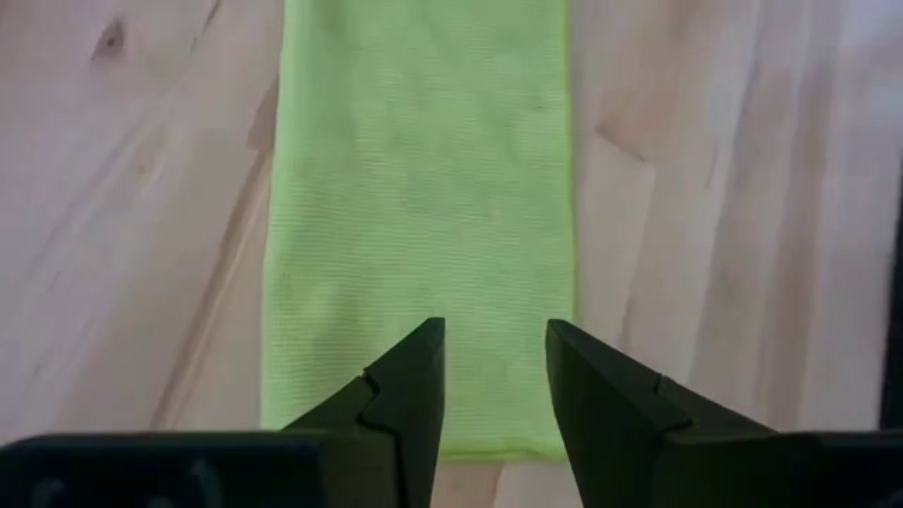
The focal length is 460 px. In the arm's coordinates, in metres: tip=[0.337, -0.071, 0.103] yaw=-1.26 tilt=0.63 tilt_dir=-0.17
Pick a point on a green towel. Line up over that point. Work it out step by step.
Green towel: pixel (421, 220)
Spot straight below the gripper: (409, 344)
Gap right in the picture ≈ 0.003 m
Gap up in the picture ≈ 0.056 m
Picture right, in the arm's axes = (cos(yaw), sin(yaw)) = (cos(-1.26), sin(-1.26)) = (0.306, -0.952)
Picture up, in the arm's axes = (-sin(yaw), cos(yaw)) = (0.952, 0.306)
Move = gap right × picture right + gap up × picture up = 0.003 × (0.306, -0.952) + 0.056 × (0.952, 0.306) = (0.054, 0.014) m
Target = tip + move = (0.337, -0.071) + (0.054, 0.014) = (0.391, -0.057) m
Length of the move = √(0.054² + 0.014²) = 0.056 m
Lined up before moving (within 0.02 m)? 0.056 ≥ 0.02, so no
